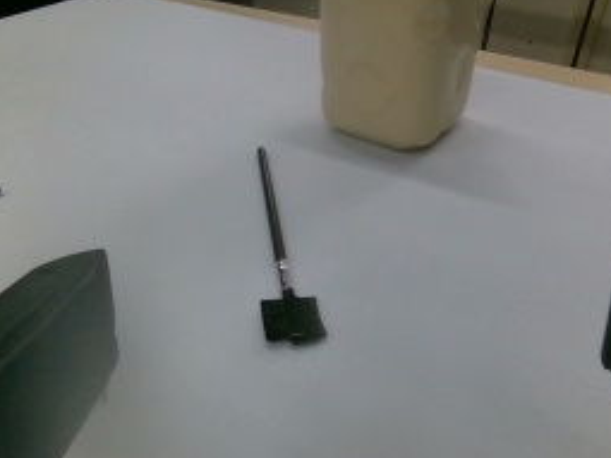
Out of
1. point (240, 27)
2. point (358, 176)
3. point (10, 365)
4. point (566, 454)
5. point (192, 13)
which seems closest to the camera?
point (10, 365)

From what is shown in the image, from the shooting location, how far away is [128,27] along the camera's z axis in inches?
21.73

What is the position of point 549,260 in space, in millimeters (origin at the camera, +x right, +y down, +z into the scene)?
(118, 15, 248)

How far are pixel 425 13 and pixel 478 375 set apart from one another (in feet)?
0.61

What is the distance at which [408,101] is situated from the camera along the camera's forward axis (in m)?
0.30

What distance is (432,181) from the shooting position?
1.002 ft

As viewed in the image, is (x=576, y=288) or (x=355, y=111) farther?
(x=355, y=111)

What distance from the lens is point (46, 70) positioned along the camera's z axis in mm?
461

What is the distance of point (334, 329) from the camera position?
0.22m

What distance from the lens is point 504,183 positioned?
0.30 metres

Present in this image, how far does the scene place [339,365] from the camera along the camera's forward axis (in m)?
0.20

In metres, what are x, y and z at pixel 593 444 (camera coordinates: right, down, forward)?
(0.098, 0.073, 0.174)

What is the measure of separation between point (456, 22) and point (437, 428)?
217mm

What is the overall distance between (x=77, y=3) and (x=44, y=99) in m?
0.29

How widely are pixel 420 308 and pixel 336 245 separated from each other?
0.184 ft

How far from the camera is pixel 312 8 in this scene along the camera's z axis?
1.70 m

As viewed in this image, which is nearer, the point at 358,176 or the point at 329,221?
the point at 329,221

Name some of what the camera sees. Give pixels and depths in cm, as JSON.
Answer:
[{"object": "flat brush", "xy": [279, 236], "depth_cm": 26.2}, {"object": "cup", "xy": [403, 44], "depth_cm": 28.6}]
